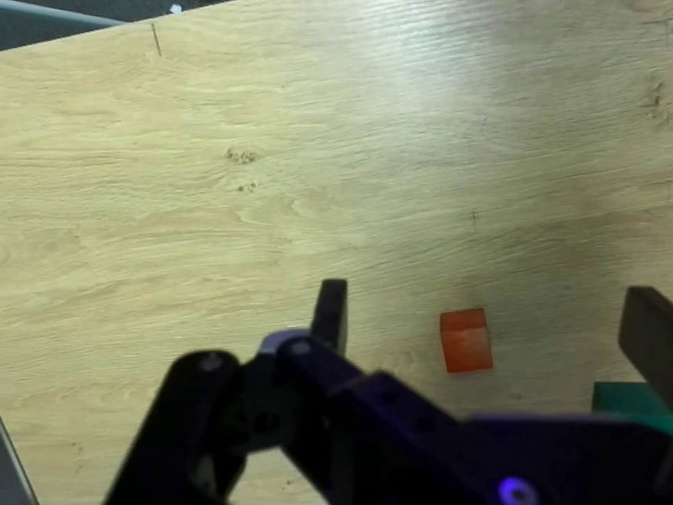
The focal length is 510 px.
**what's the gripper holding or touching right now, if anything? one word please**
nothing

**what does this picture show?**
it's a view from a gripper looking down at a wooden surface with a small orange-red block and part of something green on it.

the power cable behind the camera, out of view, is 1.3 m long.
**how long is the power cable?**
1.3 m

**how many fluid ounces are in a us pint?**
there are 16 us fluid ounces in a us pint.

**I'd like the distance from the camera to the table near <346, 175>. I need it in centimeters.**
43.3 centimetres

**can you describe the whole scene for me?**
a dark robot gripper is hanging over a light wood surface with visible grain and a few knots. a small orange-red block sits between its open fingers, and part of a green object shows at the right edge. a bit of dark floor is visible in the top left corner.

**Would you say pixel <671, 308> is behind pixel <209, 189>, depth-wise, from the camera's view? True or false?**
false

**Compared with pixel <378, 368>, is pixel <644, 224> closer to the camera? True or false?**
true

